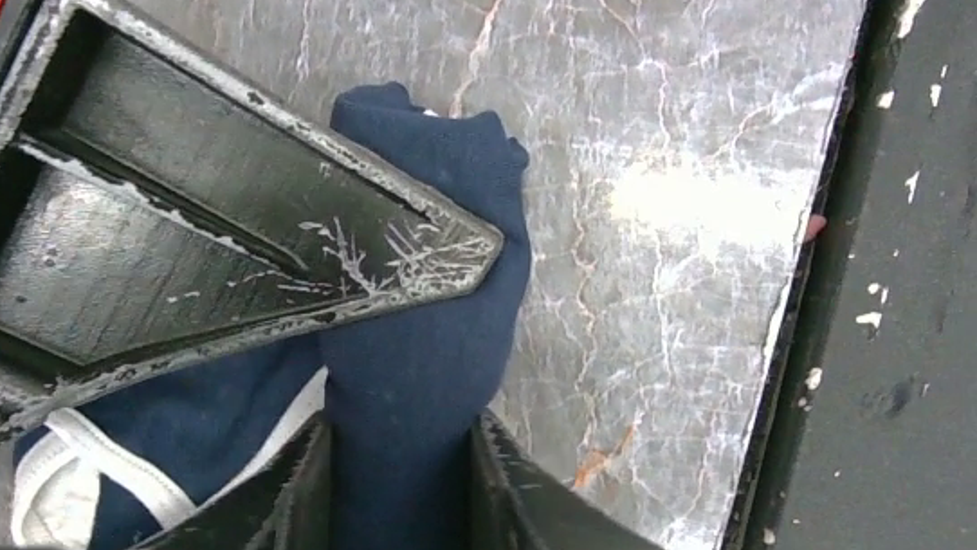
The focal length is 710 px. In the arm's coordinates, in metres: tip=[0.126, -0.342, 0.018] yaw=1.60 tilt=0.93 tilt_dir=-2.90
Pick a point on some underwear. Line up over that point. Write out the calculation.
Underwear: at (420, 336)
Where the gripper would land: (404, 426)
Offset right in the image ≈ 0.008 m
Offset up in the image ≈ 0.019 m
Image right, in the arm's axes = (cos(yaw), sin(yaw)) = (cos(1.60), sin(1.60)) = (-0.029, 1.000)
Image up, in the arm's axes = (-sin(yaw), cos(yaw)) = (-1.000, -0.029)
Move = offset right × image right + offset up × image up = 0.008 × (-0.029, 1.000) + 0.019 × (-1.000, -0.029) = (-0.019, 0.007) m
New position = tip + move = (0.126, -0.342) + (-0.019, 0.007) = (0.107, -0.335) m
Length of the move = √((-0.019)² + 0.007²) = 0.02025 m
Already lined up (within 0.02 m)? 0.02025 ≥ 0.02, so no
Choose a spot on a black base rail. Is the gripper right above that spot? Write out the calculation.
Black base rail: at (862, 354)
Where the gripper would land: (404, 426)
Offset right in the image ≈ 0.088 m
Offset up in the image ≈ 0.014 m
Image right, in the arm's axes = (cos(yaw), sin(yaw)) = (cos(1.60), sin(1.60)) = (-0.029, 1.000)
Image up, in the arm's axes = (-sin(yaw), cos(yaw)) = (-1.000, -0.029)
Move = offset right × image right + offset up × image up = 0.088 × (-0.029, 1.000) + 0.014 × (-1.000, -0.029) = (-0.017, 0.088) m
New position = tip + move = (0.126, -0.342) + (-0.017, 0.088) = (0.109, -0.254) m
Length of the move = √((-0.017)² + 0.088²) = 0.090 m
Lined up (within 0.02 m)? 0.090 ≥ 0.02, so no
